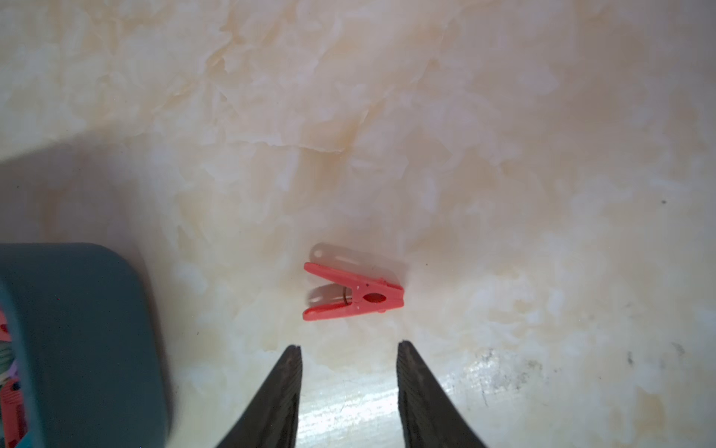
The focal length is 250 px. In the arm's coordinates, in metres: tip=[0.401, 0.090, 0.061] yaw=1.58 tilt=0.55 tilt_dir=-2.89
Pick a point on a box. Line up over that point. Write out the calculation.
Box: pixel (77, 310)
Spot straight below the gripper: (364, 317)
Offset right in the image ≈ -0.129 m
Offset up in the image ≈ 0.011 m
Image right, in the arm's axes = (cos(yaw), sin(yaw)) = (cos(1.58), sin(1.58)) = (-0.009, 1.000)
Image up, in the arm's axes = (-sin(yaw), cos(yaw)) = (-1.000, -0.009)
Move = offset right × image right + offset up × image up = -0.129 × (-0.009, 1.000) + 0.011 × (-1.000, -0.009) = (-0.010, -0.129) m
New position = tip + move = (0.401, 0.090) + (-0.010, -0.129) = (0.391, -0.039) m
Distance to move = √((-0.010)² + (-0.129)²) = 0.129 m
Lined up already (within 0.02 m)? 0.129 ≥ 0.02, so no
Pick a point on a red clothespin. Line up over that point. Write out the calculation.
Red clothespin: pixel (357, 296)
Spot straight below the gripper: (364, 317)
Offset right in the image ≈ -0.004 m
Offset up in the image ≈ 0.013 m
Image right, in the arm's axes = (cos(yaw), sin(yaw)) = (cos(1.58), sin(1.58)) = (-0.009, 1.000)
Image up, in the arm's axes = (-sin(yaw), cos(yaw)) = (-1.000, -0.009)
Move = offset right × image right + offset up × image up = -0.004 × (-0.009, 1.000) + 0.013 × (-1.000, -0.009) = (-0.013, -0.004) m
New position = tip + move = (0.401, 0.090) + (-0.013, -0.004) = (0.388, 0.086) m
Distance to move = √((-0.013)² + (-0.004)²) = 0.014 m
Lined up already (within 0.02 m)? 0.014 < 0.02, so yes
